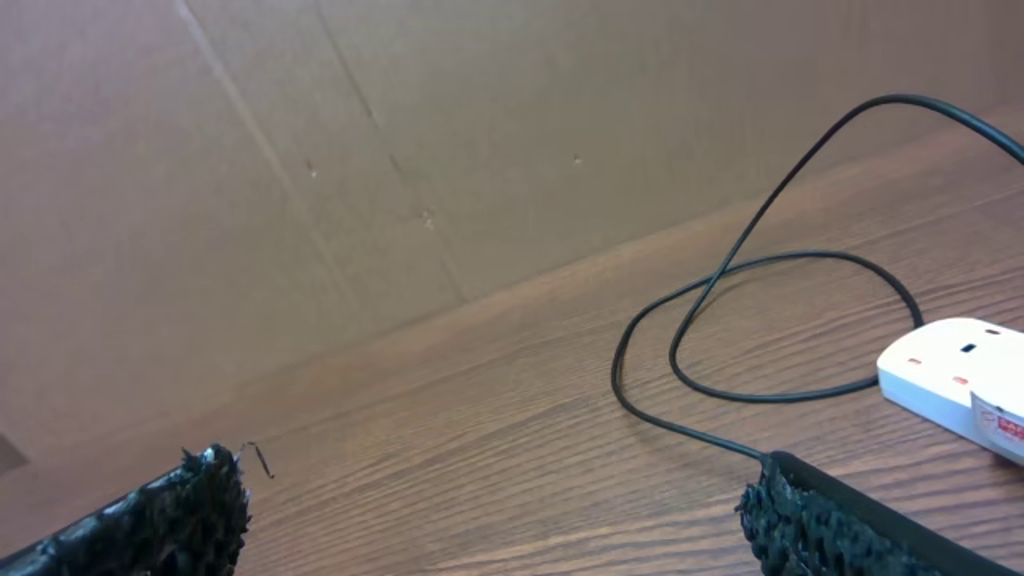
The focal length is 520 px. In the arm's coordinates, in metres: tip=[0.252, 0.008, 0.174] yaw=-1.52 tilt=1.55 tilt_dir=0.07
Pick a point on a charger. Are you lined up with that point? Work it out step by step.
Charger: at (951, 367)
Going straight down, the gripper lands: below the image
Gap right in the image ≈ 0.176 m
Gap up in the image ≈ 0.151 m
Image right, in the arm's axes = (cos(yaw), sin(yaw)) = (cos(-1.52), sin(-1.52)) = (0.051, -0.999)
Image up, in the arm's axes = (-sin(yaw), cos(yaw)) = (0.999, 0.051)
Move = gap right * image right + gap up * image up = 0.176 * (0.051, -0.999) + 0.151 * (0.999, 0.051) = (0.160, -0.168) m
New position = tip + move = (0.252, 0.008) + (0.160, -0.168) = (0.412, -0.160) m
Distance to move = sqrt(0.160^2 + (-0.168)^2) = 0.232 m
Lined up (within 0.02 m)? 0.232 >= 0.02, so no
